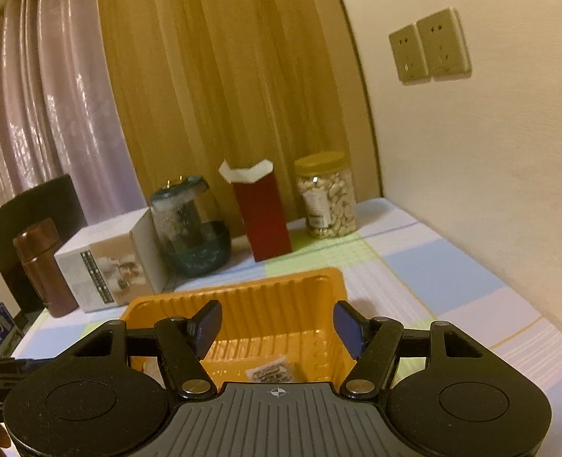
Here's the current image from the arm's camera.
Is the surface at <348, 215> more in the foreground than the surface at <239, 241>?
yes
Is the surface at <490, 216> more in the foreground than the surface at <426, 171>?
yes
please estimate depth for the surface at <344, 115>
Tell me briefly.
Seen from the camera, the surface at <344, 115> lies at a depth of 544 mm.
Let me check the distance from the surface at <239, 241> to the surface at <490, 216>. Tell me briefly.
The surface at <490, 216> lies at a distance from the surface at <239, 241> of about 462 mm.
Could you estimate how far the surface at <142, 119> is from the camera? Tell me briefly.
Looking through the camera, the surface at <142, 119> is about 490 mm away.
